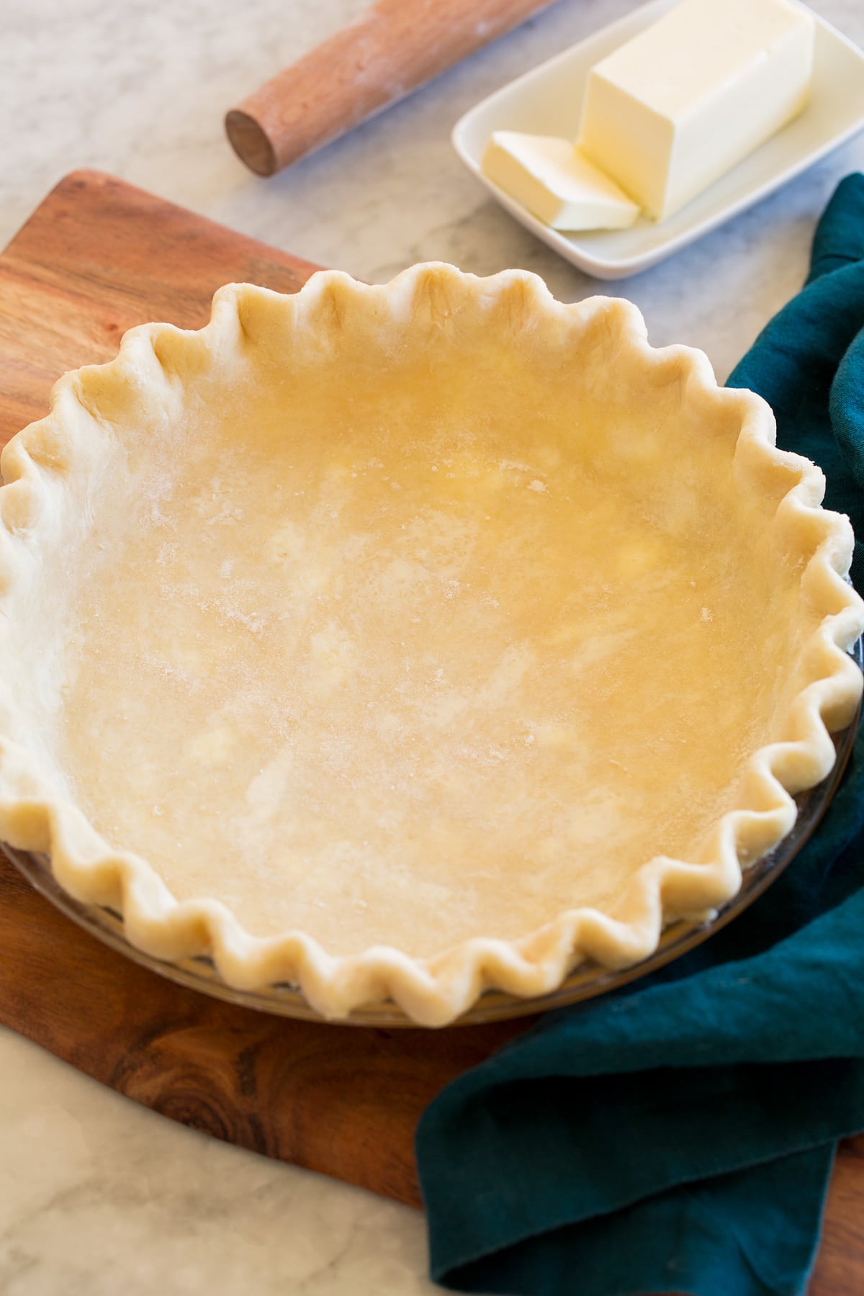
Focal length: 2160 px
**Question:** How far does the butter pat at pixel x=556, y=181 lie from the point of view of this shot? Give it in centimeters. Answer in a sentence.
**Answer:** The butter pat at pixel x=556, y=181 sits about 63.8 centimeters away.

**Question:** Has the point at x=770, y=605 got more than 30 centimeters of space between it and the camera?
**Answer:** yes

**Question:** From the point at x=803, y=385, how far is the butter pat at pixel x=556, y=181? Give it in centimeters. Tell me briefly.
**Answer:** Straight line: 10.8 centimeters.

